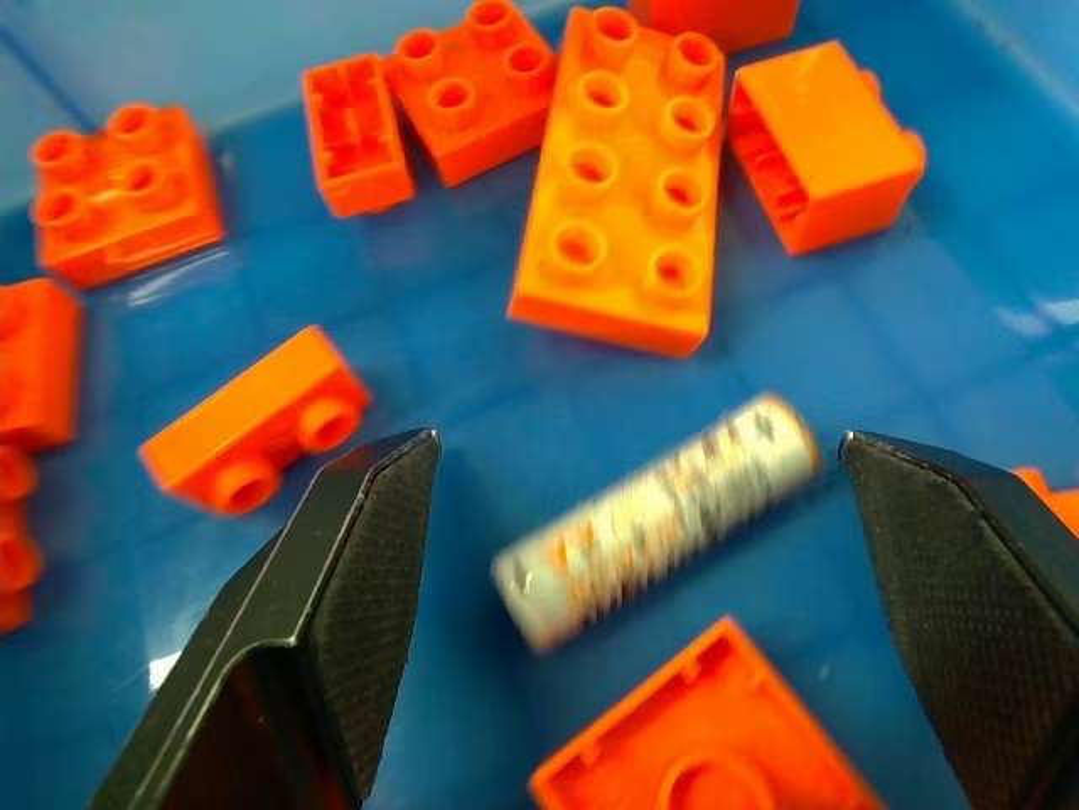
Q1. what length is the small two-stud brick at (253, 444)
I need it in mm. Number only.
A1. 32

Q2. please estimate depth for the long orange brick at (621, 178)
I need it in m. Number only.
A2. 0.11

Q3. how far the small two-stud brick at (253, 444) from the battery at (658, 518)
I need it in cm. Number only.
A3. 6

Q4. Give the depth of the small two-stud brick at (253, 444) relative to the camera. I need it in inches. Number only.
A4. 4

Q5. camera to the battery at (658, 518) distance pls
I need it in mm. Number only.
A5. 94

